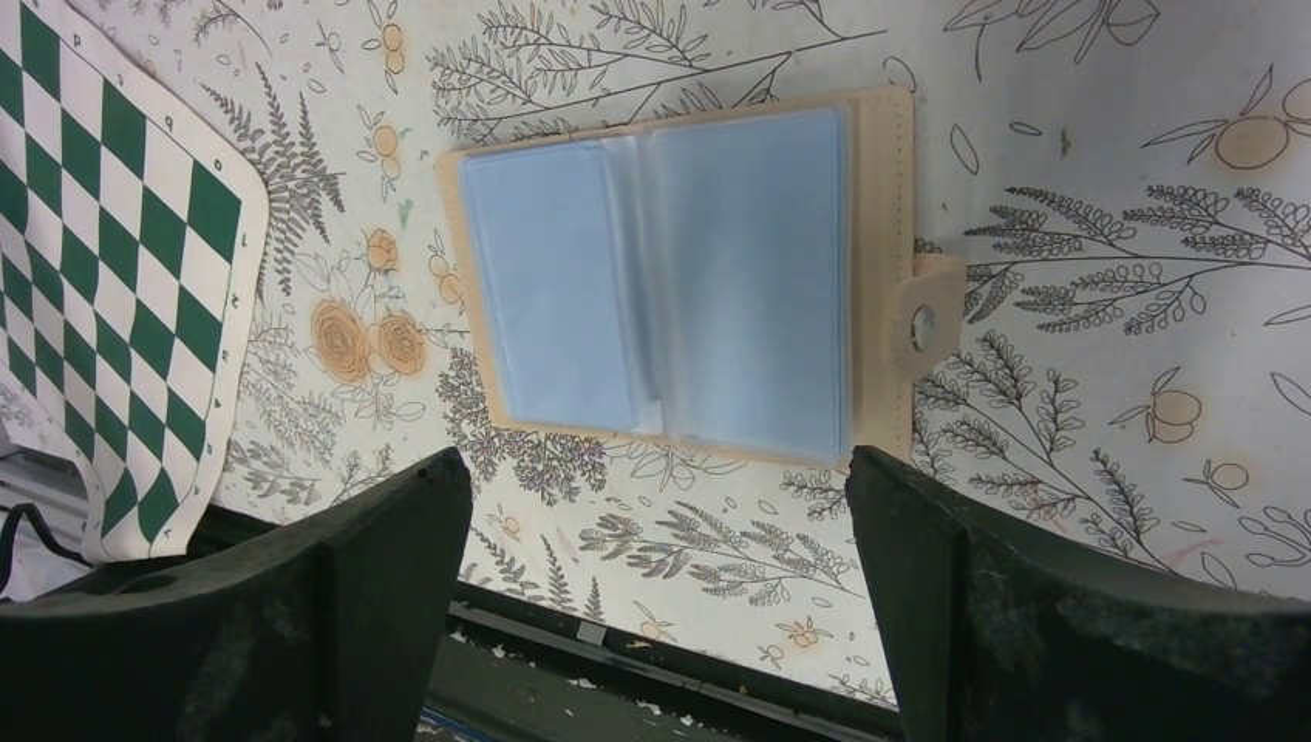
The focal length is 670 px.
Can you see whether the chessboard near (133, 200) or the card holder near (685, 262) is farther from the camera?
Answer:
The chessboard.
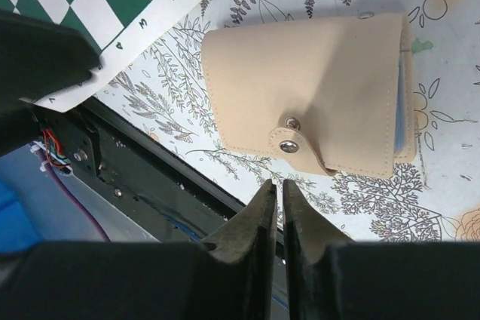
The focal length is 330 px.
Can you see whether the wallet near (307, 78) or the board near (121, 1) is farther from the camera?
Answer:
The board.
